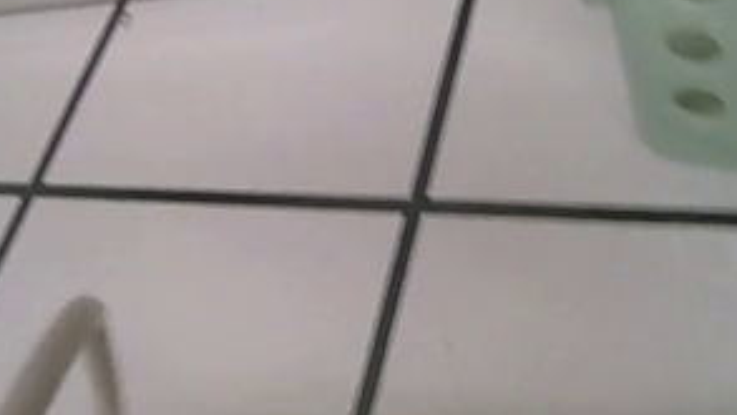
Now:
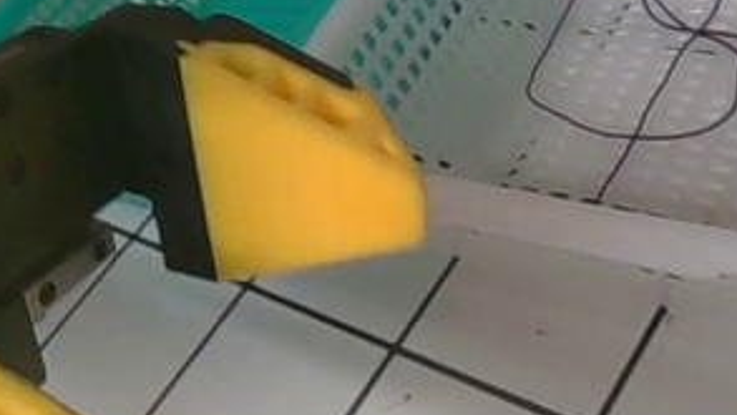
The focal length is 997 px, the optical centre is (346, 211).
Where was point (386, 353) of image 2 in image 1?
out of view
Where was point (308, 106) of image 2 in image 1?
out of view
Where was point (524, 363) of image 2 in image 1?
out of view
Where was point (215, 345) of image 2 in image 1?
out of view
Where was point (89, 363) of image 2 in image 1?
out of view
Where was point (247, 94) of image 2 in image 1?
out of view
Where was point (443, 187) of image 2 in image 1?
out of view
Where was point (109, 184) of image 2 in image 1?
out of view
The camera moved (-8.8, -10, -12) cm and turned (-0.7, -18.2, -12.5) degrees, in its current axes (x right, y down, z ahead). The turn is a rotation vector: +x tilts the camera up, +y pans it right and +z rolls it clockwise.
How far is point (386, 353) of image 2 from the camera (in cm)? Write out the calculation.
Match in image 1: out of view, so can't triangulate
Depth by eye: about 44.1 cm
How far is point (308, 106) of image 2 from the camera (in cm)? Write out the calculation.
Match in image 1: out of view, so can't triangulate
Depth by eye: about 21.7 cm
